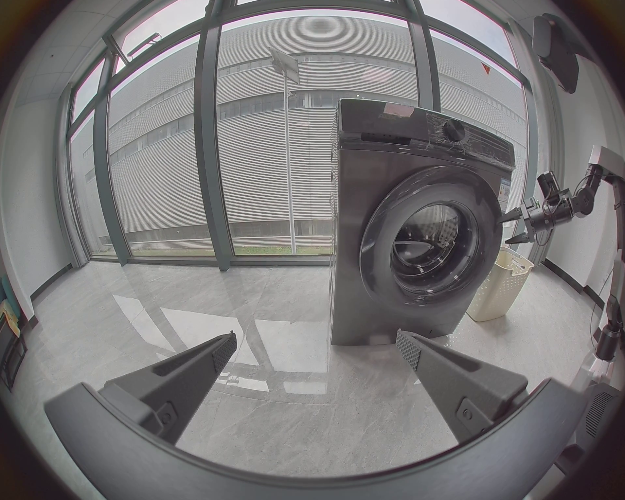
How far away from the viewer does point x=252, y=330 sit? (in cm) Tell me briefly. The depth of point x=252, y=330 is 75.1 centimetres.
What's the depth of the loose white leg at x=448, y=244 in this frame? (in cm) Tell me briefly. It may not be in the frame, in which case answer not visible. not visible
